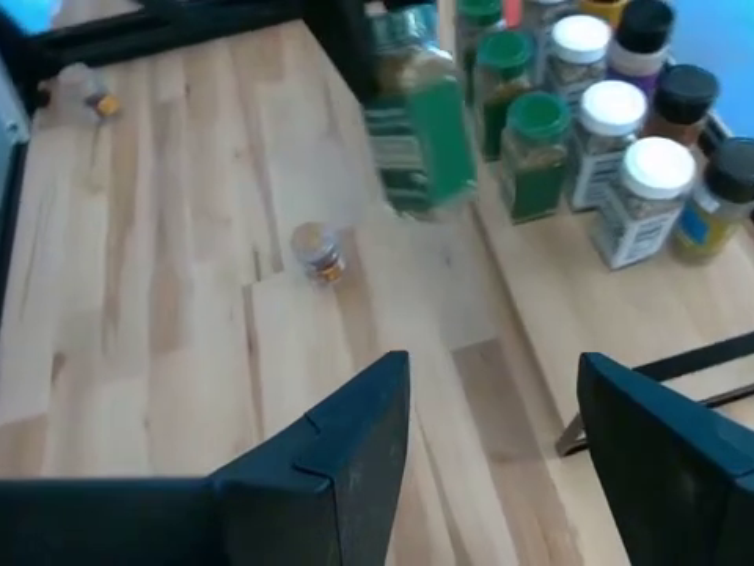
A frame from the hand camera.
1. If rows were numbered upward starting from the bottom edge, which of the white-capped jar seen at <644, 203> or the green cap seen at <539, 118> would be in a higher-numbered row?
the green cap
2. Which image half, right or left, should the arm drop a lid in so it is on the other side from the green cap seen at <539, 118>?
left
3. If one sentence says the green cap seen at <539, 118> is not left of centre and another says the green cap seen at <539, 118> is not right of centre, which sentence is wrong, the first or the second?
the second
4. With scissors working up from the picture's bottom, which of the white-capped jar seen at <644, 203> or the green cap seen at <539, 118> do they reach first?
the white-capped jar
